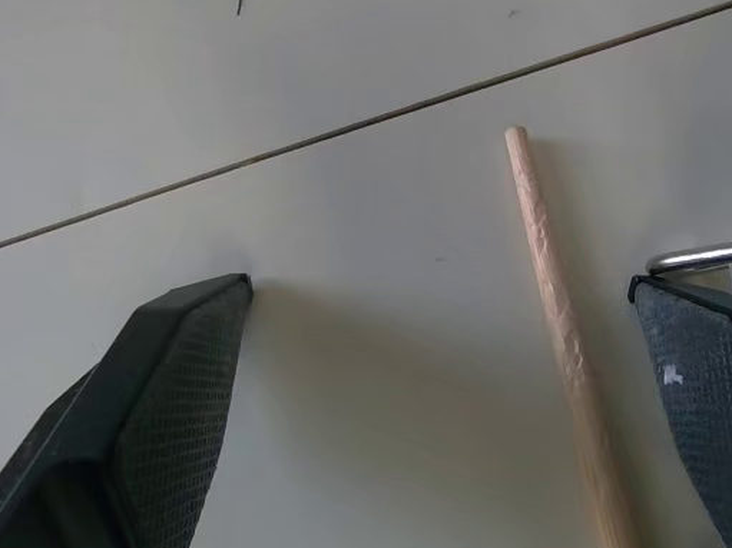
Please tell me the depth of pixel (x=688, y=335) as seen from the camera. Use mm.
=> 80
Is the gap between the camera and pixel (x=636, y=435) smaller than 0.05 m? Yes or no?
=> No
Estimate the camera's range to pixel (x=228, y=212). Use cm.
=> 11.1
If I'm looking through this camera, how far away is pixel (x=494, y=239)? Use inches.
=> 4.2
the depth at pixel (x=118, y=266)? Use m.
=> 0.109
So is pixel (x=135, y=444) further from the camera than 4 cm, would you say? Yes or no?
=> Yes
